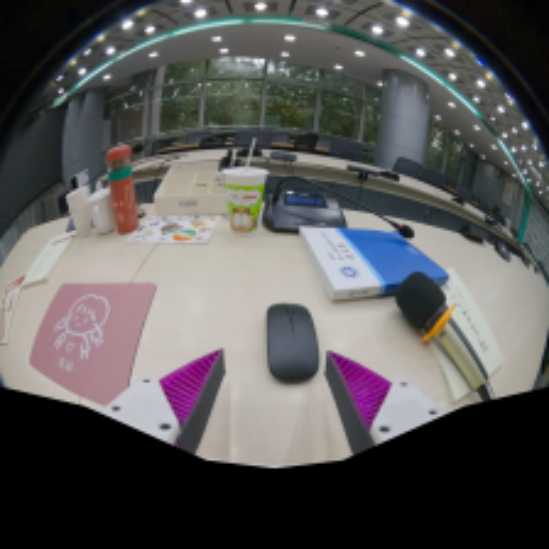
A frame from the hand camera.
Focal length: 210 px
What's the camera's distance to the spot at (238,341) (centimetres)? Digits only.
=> 24.7
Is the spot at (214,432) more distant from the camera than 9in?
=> no
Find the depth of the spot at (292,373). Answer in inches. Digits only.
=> 8.0
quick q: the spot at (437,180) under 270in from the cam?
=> yes
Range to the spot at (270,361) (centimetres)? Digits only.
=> 21.0
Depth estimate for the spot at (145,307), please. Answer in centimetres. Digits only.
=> 26.8
